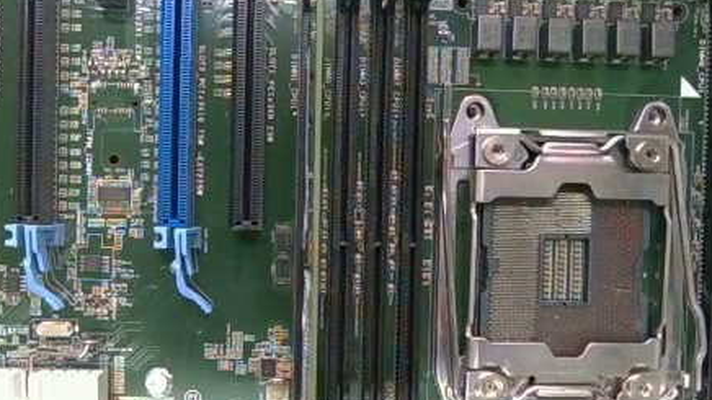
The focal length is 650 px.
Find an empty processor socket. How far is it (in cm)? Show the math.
Pixel: (569, 266)
Edges: (438, 267), (693, 271)
Span in the image = √((693 − 438)² + (271 − 267)²) = 255 px
Physical span ≈ 7.7 cm
Distance from the camera = focal length × physical span / span in the image = 650 × 7.7 / 255 = 19.6 cm
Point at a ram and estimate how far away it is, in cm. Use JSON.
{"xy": [307, 191], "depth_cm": 19.2}
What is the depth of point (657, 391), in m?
0.19
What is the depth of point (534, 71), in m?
0.19
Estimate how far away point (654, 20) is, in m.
0.20
